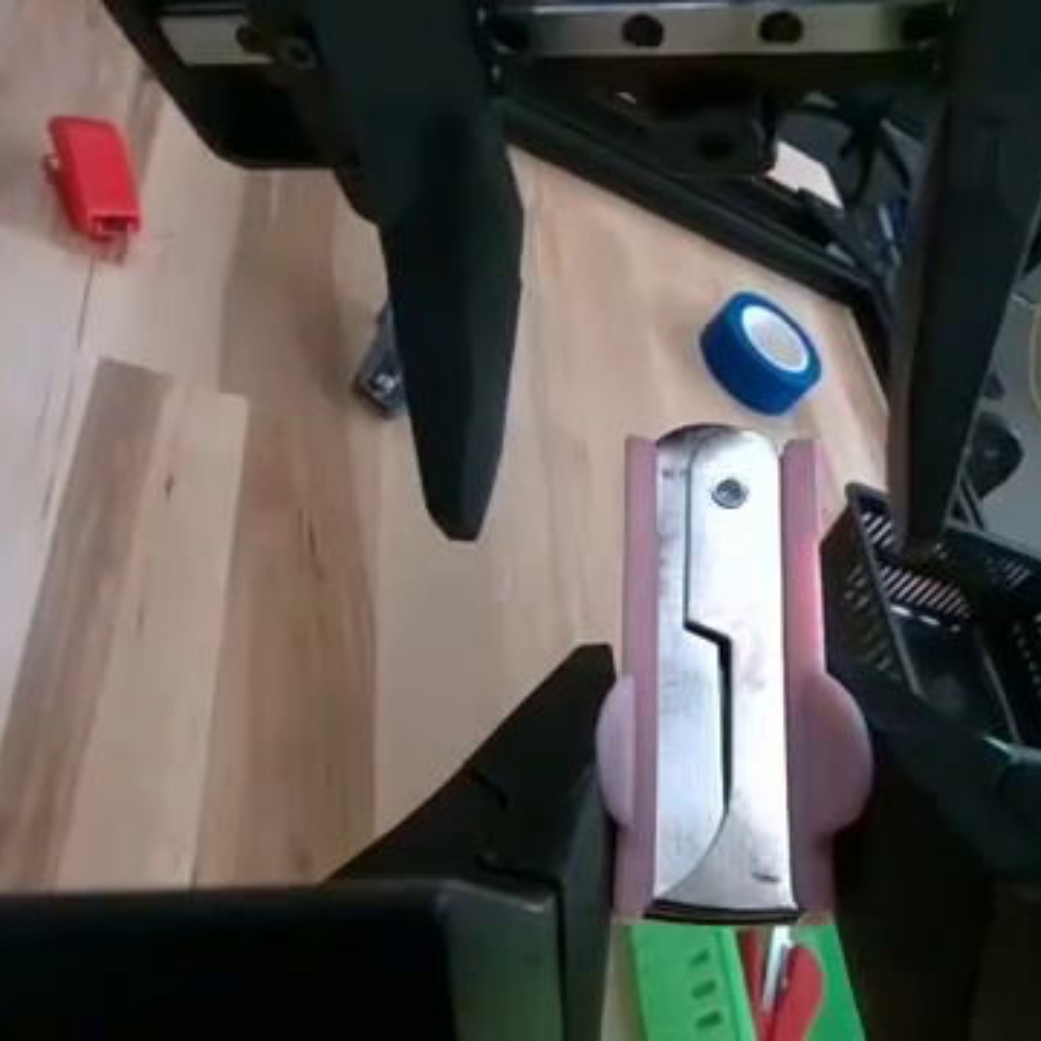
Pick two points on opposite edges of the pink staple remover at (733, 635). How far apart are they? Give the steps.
Actual span ≈ 4.8 cm
Edges: (733, 429), (733, 920)
Span in pixels = 920 − 429 = 491 px
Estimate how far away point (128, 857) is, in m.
0.211
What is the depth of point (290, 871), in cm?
22.9
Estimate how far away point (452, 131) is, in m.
0.115
